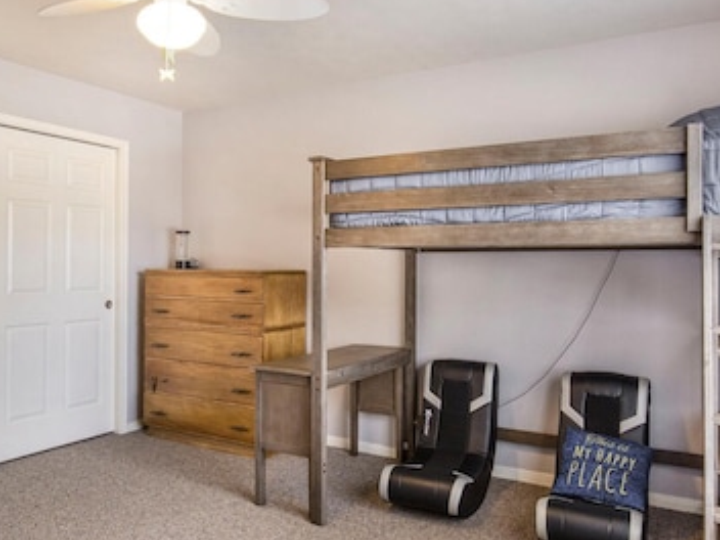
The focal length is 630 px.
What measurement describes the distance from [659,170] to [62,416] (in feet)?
12.6

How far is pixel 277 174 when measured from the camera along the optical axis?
447 cm

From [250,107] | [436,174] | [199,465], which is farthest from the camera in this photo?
[250,107]

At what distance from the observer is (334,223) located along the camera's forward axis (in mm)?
2985

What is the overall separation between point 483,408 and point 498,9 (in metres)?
2.08

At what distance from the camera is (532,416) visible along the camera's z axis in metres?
3.59

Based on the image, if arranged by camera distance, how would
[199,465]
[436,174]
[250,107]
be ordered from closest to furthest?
[436,174], [199,465], [250,107]

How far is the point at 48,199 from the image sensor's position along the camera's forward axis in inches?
158

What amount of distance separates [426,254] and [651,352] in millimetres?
1367

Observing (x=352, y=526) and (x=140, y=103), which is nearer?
(x=352, y=526)

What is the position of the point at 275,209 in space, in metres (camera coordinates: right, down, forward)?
(-0.61, -0.43, 4.48)

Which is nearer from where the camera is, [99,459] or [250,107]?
[99,459]

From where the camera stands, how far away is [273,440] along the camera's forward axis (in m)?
3.27

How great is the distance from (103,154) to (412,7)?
99.9 inches

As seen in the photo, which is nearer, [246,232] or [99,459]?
[99,459]

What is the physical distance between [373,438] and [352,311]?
0.84 m

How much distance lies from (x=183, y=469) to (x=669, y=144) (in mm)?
3093

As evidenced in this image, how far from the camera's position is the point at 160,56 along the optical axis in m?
3.63

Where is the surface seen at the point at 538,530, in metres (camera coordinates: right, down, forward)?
(0.77, 1.13, 2.71)

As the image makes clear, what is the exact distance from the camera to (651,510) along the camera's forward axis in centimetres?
324

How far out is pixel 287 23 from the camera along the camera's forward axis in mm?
3137

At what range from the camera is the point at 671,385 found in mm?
3255

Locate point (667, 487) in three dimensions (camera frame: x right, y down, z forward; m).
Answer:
(1.60, 1.14, 3.30)
